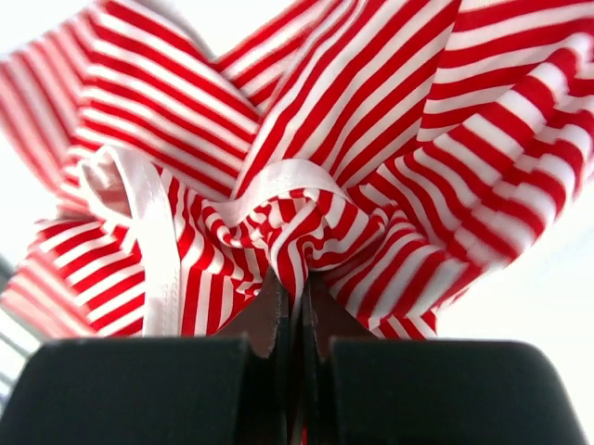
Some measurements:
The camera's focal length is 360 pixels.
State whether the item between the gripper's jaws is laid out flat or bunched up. bunched up
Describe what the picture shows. A black gripper is pinching a crumpled red-and-white striped cloth above a pale surface.
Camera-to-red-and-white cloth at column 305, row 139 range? roughly 13.4cm
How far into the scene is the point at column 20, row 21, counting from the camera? roughly 15.5cm
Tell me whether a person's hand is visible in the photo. No, there is no person's hand in view.
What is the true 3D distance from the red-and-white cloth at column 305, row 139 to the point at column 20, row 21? roughly 13.6cm
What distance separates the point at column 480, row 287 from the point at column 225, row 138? roughly 13.4cm
